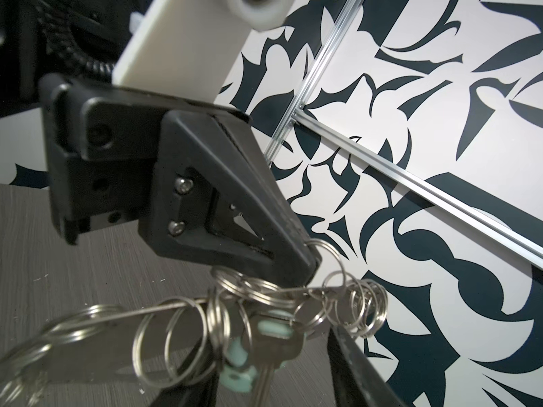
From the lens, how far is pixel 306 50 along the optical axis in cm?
71.7

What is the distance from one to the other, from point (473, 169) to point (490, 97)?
5.77 inches

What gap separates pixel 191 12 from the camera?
86 mm

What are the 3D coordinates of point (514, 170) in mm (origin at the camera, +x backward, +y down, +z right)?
(-440, -62, 483)

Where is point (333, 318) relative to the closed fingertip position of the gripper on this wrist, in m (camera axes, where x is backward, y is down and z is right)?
(-0.011, -0.001, 0.027)

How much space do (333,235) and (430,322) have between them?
29.1cm

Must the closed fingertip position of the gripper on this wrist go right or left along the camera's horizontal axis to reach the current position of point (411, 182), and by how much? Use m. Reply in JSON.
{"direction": "right", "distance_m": 0.330}

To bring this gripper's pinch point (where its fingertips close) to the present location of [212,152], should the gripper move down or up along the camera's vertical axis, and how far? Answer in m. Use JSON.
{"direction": "up", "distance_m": 0.070}

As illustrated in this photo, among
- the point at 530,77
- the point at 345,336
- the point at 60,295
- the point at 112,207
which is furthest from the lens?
the point at 530,77

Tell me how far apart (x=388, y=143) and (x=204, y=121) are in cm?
61.6

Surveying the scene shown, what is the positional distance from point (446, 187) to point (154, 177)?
0.606 metres

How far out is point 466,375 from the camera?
0.445 m

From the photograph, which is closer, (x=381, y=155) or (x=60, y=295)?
(x=60, y=295)

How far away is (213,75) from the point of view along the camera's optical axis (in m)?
0.114

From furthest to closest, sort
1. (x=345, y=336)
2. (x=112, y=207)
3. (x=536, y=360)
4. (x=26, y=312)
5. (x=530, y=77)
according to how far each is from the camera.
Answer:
(x=530, y=77) → (x=536, y=360) → (x=26, y=312) → (x=112, y=207) → (x=345, y=336)

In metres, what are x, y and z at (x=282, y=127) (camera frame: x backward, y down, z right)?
(-0.807, -0.252, 0.039)

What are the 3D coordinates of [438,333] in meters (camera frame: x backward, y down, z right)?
(-0.482, 0.265, 0.365)

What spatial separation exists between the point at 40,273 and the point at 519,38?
94.4cm

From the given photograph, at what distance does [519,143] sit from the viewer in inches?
17.34

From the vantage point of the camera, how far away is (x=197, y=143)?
0.294 ft

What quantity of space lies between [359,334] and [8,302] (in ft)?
1.337

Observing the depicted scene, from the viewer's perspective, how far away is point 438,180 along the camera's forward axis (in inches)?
20.39

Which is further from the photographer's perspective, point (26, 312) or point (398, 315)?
point (398, 315)

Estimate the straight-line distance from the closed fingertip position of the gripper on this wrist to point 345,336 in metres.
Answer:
0.029

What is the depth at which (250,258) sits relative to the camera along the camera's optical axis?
99 millimetres

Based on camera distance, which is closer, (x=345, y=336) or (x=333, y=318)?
(x=345, y=336)

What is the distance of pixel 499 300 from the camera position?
43.3 centimetres
